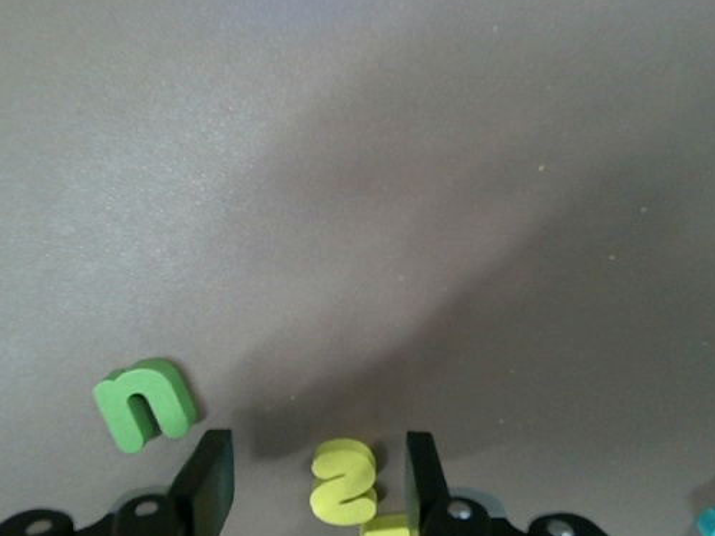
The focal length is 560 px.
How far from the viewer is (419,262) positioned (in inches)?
6.44

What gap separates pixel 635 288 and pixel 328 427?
10.2cm

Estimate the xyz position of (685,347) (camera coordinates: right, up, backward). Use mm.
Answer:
(99, -24, -167)

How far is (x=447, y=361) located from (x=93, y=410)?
0.364 ft

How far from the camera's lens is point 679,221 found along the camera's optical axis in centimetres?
16.0

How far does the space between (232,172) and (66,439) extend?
0.100 meters

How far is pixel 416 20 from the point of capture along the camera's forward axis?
0.499ft

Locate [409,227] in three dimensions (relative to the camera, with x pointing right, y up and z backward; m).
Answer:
(0.015, 0.012, -0.162)

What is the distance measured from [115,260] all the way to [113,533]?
8.2cm

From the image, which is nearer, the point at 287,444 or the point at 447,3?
the point at 447,3

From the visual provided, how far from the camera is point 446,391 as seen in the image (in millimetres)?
170

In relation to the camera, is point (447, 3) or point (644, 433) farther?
point (644, 433)

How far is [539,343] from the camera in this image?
0.549ft

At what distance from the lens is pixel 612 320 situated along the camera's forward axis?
16.6 centimetres

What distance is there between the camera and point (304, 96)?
15.6 centimetres

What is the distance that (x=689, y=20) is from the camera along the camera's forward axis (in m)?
0.151

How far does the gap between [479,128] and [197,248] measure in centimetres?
8.9

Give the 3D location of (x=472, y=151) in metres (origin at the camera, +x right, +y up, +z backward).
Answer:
(0.033, 0.033, -0.158)

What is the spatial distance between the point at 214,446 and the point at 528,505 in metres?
0.101

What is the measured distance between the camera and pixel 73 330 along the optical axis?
169mm
